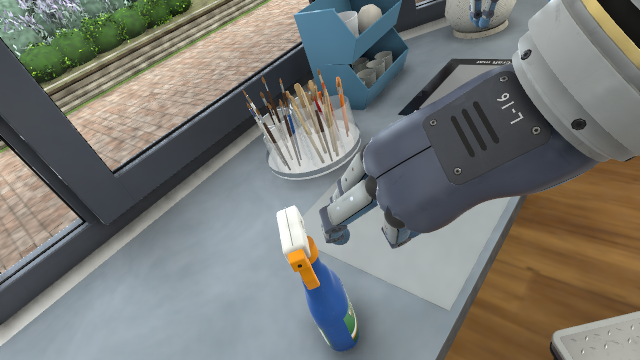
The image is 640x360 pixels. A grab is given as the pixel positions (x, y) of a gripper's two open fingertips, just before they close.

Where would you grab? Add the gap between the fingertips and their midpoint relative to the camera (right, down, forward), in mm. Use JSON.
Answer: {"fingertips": [[279, 255], [319, 240]], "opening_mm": 47, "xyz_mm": [-23, 75, 394]}

